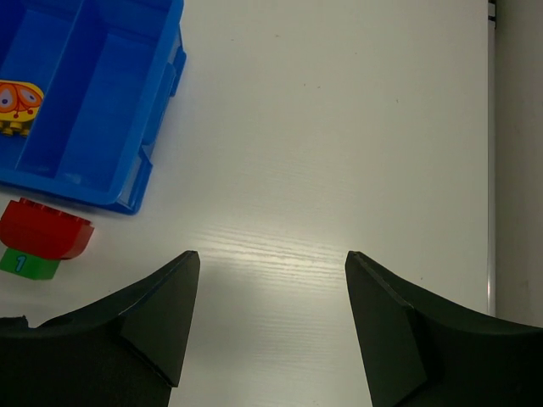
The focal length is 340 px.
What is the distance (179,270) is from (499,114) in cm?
47.7

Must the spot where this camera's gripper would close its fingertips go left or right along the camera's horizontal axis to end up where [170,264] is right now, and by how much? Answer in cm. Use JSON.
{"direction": "left", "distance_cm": 3.6}

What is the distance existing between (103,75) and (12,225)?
0.566ft

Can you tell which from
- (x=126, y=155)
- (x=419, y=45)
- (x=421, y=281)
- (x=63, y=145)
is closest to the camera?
(x=126, y=155)

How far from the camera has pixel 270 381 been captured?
12.84 inches

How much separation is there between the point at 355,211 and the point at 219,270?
16.1cm

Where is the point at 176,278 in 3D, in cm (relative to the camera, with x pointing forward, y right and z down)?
(11.2, -3.4, 2.4)

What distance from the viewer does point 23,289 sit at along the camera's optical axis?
303mm

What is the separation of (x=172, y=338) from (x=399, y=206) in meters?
0.33

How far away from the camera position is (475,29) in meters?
0.45

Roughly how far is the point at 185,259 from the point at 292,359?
252 millimetres

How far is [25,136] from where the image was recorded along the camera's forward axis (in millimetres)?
321

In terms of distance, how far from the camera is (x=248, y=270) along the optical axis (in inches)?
13.43

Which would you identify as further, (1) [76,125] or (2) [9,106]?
(1) [76,125]

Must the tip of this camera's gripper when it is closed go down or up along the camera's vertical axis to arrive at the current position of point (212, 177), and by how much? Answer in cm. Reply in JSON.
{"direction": "up", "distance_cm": 5.3}

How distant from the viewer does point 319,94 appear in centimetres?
39.0

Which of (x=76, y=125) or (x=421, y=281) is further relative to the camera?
(x=421, y=281)

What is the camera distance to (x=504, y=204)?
410mm

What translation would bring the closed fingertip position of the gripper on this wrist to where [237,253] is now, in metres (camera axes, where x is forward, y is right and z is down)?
(0.194, -0.038, 0.025)

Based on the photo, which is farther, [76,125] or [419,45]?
[419,45]

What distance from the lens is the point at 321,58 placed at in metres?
0.40

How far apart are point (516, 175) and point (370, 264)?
0.40m

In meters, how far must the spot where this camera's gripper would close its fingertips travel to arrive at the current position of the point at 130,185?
0.20

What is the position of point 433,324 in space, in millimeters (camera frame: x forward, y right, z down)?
(67, 32, 24)

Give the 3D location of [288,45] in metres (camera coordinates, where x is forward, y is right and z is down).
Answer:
(0.394, 0.013, -0.193)

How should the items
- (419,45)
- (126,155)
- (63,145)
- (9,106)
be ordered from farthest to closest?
(419,45) → (63,145) → (9,106) → (126,155)

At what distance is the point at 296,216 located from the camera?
360 mm
